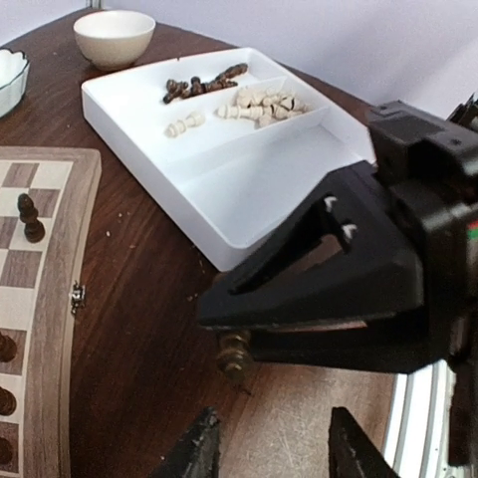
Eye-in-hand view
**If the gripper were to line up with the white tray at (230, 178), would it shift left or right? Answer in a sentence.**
The side of the gripper that the white tray at (230, 178) is on is the left.

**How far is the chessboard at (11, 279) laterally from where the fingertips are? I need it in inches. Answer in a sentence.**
Laterally, the chessboard at (11, 279) lies away from the gripper tips by 7.3 inches to the left.

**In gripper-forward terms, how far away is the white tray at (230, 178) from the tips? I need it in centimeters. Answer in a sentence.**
The approach-axis offset between the TCP and the white tray at (230, 178) is 26.7 centimeters.

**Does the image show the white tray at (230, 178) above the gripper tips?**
Yes.

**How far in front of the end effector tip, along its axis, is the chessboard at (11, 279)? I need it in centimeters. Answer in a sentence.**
Ignoring sideways offset, the chessboard at (11, 279) is ahead of the fingertips along the approach axis by 9.6 centimeters.

